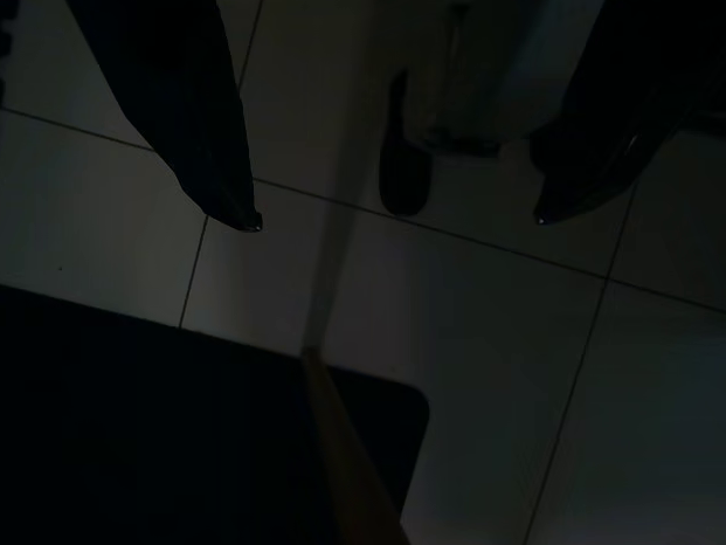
**Could you estimate how far the spot at (131, 172) is from the camera?**
62.7 centimetres

**Which is the more faraway one, the spot at (579, 206) or the spot at (316, 234)?**
the spot at (316, 234)

**What distance is the spot at (512, 521) from the camera at?**
71.0 centimetres

**Calculate the distance from the spot at (512, 521) to the spot at (579, 206).**
75.4 centimetres

**So how far away from us is the spot at (97, 215) in this picture?**
63.5 centimetres

**I want to know how far the spot at (532, 491) is from the camera.**
70.5 centimetres

**Work out how far the spot at (195, 304) is from the camera's viewpoint.**
65.3 centimetres

